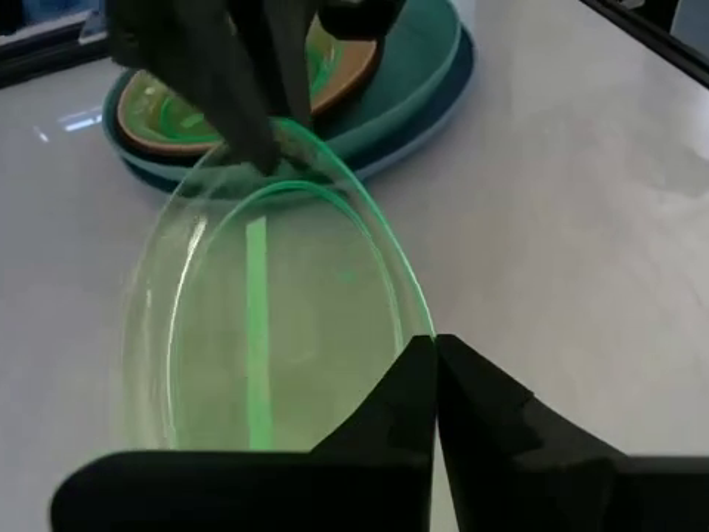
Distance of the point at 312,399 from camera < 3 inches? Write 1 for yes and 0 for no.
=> 0
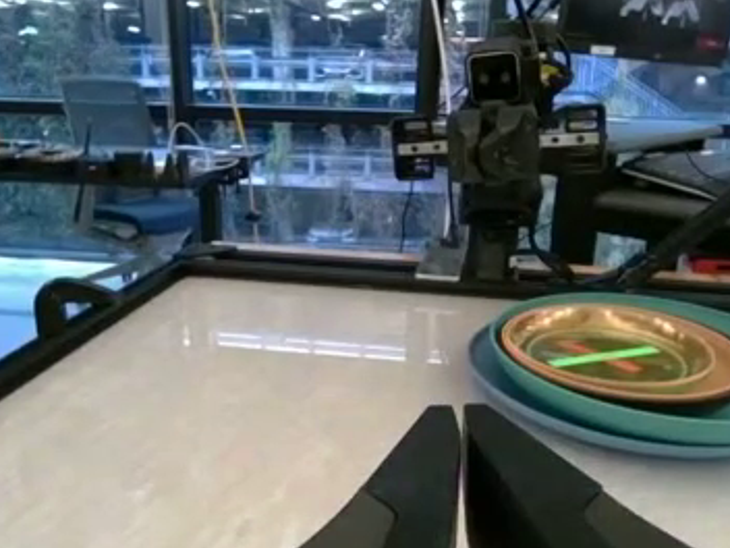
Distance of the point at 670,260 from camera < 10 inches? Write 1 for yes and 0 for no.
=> 0
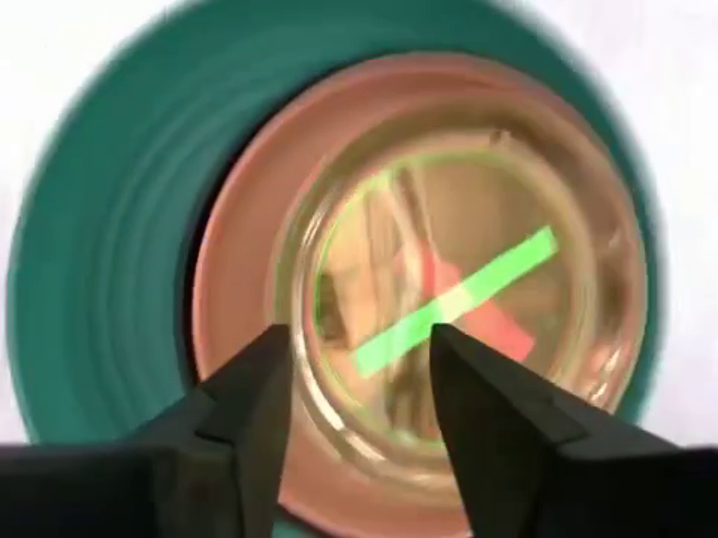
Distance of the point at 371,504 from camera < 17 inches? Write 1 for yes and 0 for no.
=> 1
